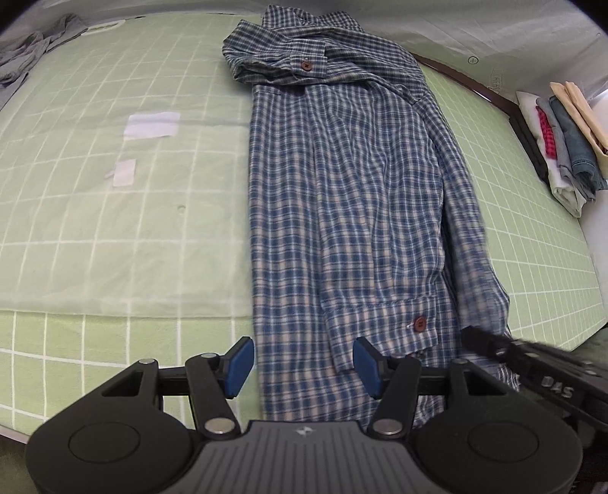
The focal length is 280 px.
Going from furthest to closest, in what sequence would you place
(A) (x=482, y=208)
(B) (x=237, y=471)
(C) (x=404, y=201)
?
(A) (x=482, y=208) → (C) (x=404, y=201) → (B) (x=237, y=471)

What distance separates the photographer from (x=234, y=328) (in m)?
0.189

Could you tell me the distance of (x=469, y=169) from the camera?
354 millimetres

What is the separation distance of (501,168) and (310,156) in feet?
1.335

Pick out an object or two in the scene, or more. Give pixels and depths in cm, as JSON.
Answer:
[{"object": "buttoned cuff", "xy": [418, 323], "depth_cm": 21.2}, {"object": "blue plaid shirt", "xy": [342, 198], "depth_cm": 22.7}, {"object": "green grid mat", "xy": [114, 228], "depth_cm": 18.4}]

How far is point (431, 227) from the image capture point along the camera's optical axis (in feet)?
0.753

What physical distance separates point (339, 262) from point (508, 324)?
0.240 meters

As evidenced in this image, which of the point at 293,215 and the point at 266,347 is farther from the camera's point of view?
the point at 293,215

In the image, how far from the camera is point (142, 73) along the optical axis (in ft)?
0.804

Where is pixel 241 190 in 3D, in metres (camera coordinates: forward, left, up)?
(0.225, 0.052, 0.073)

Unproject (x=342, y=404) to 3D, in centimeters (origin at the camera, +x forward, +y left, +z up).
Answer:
(17.9, -2.7, -8.6)

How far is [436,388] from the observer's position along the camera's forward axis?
8.8cm

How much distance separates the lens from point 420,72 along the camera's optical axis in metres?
0.359

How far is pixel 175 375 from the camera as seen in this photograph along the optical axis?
0.285 feet

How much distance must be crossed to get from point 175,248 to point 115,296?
0.057 metres

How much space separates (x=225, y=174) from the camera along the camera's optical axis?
0.226m

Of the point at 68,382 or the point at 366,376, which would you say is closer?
the point at 366,376

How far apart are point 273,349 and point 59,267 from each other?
0.586 ft
